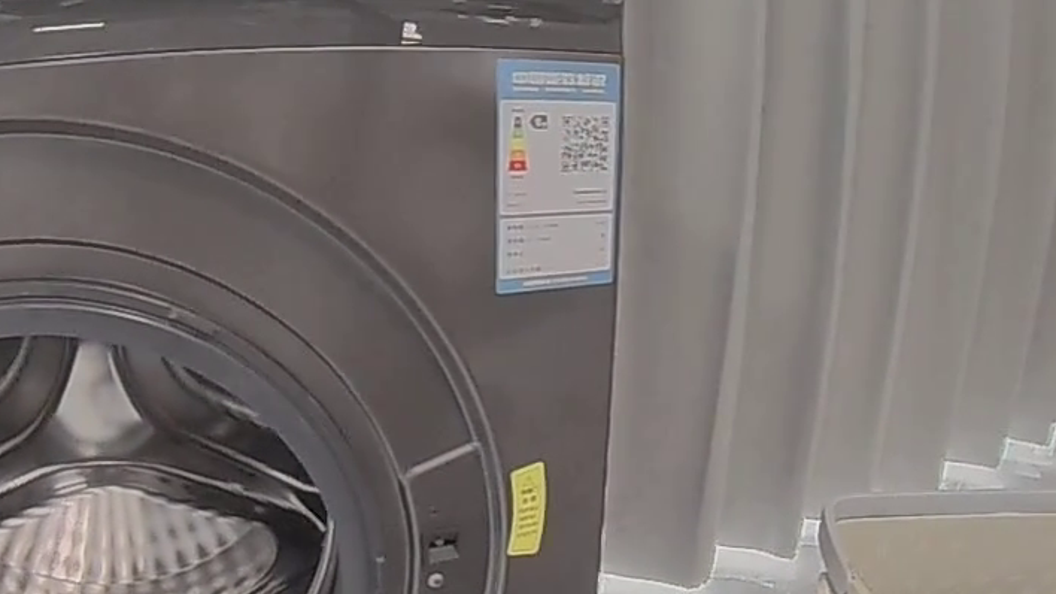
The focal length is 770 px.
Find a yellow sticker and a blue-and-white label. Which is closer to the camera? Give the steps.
Yellow sticker: pixel (534, 475), depth ≈ 40.6 cm
Blue-and-white label: pixel (554, 164), depth ≈ 35.8 cm
Depths: 35.8 < 40.6
Closer: blue-and-white label
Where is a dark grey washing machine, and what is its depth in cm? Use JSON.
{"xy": [38, 236], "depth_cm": 29.2}
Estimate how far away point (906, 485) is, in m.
1.302
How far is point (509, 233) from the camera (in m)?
0.360
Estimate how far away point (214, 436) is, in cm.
63.9
